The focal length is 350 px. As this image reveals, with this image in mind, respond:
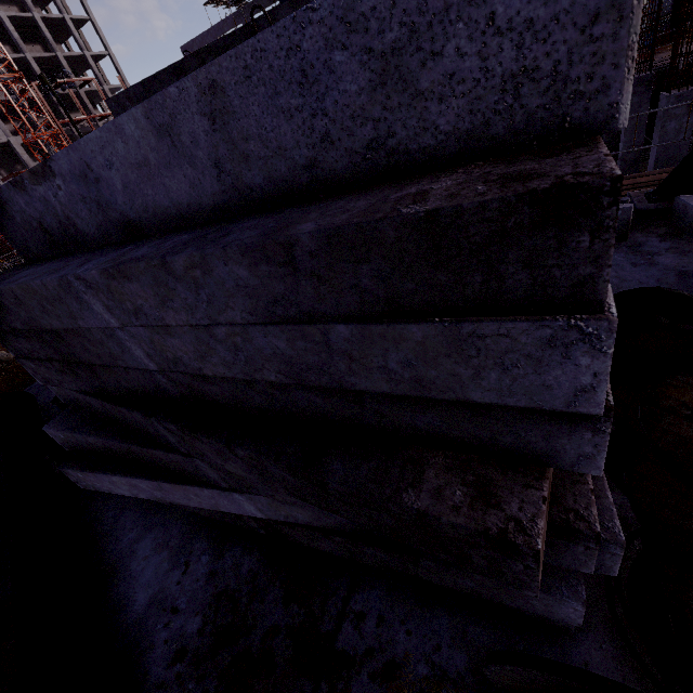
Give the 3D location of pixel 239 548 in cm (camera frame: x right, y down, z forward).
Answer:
(-89, 168, 288)

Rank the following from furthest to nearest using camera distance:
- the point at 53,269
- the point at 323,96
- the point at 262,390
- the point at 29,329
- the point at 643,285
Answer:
the point at 643,285 > the point at 29,329 > the point at 53,269 > the point at 262,390 > the point at 323,96

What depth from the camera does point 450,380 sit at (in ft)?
3.47

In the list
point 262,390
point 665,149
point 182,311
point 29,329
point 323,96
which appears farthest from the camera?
point 665,149

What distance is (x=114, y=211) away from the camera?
198cm

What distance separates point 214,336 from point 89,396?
71.5 inches

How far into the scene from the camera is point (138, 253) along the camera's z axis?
152cm

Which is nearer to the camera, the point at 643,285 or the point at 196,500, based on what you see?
the point at 196,500

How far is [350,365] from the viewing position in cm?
121

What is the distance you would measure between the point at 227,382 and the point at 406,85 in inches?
54.1

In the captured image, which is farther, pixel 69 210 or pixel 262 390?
pixel 69 210

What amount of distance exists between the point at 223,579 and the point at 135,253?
2523 mm

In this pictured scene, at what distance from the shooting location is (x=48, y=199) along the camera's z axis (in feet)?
7.26

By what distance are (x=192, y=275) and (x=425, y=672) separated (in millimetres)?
2415

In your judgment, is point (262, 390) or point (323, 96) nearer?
point (323, 96)

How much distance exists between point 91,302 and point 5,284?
866 mm

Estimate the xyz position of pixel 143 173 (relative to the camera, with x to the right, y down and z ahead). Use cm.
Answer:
(-99, -84, 169)

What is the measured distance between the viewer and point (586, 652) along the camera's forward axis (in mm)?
1825

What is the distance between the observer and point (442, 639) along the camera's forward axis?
2.04 meters

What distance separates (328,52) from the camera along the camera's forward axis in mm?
1038

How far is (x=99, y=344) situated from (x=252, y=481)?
119 cm

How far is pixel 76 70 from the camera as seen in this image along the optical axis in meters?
51.4

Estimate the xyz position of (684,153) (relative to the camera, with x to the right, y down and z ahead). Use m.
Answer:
(8.24, -4.71, 8.44)
